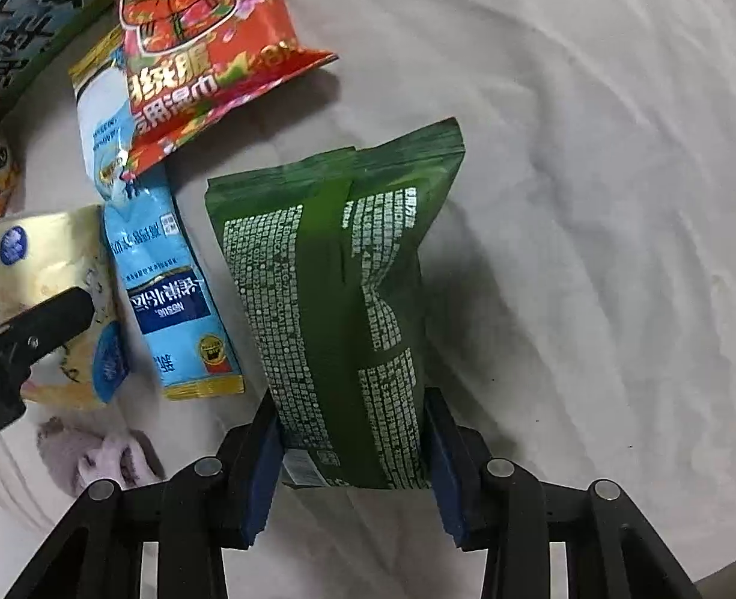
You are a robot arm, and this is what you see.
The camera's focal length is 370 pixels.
Between the spot at pixel (205, 527) and the spot at pixel (370, 63), the more distant from the lens is the spot at pixel (370, 63).
The z-distance from the camera to the spot at pixel (539, 452) is 13.4 centimeters.
Of the two, the spot at pixel (494, 505) and the spot at pixel (503, 430), the one nearest the camera is the spot at pixel (494, 505).
